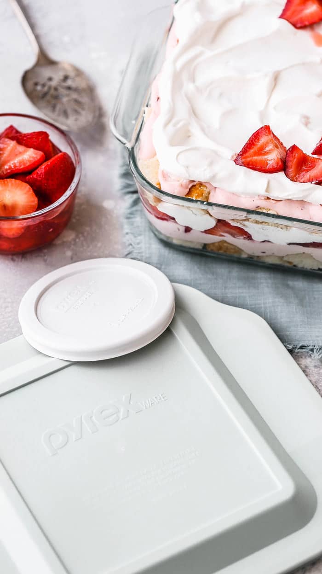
distance from camera to the slotted spoon head (mm)? Just the number.
Answer:
844
Pick the farther one: the glass dish handle at pixel x=139, y=75 or the sliced strawberry at pixel x=263, y=152.
Answer:
glass dish handle
How much jaw opening does the slotted spoon head require (mm)? Just the number.
Answer:
52
Edge to edge, how wide is the sliced strawberry at pixel x=263, y=152 (mm)? Just the number.
Answer:
39
